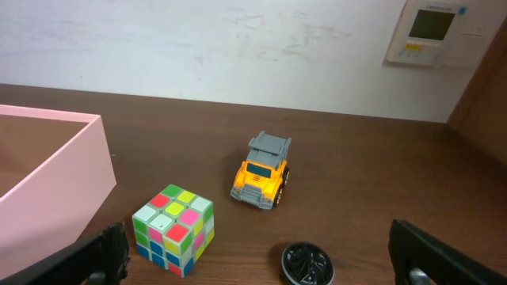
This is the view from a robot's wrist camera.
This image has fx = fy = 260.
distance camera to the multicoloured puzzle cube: 23.7 cm
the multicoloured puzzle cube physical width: 7.7 cm
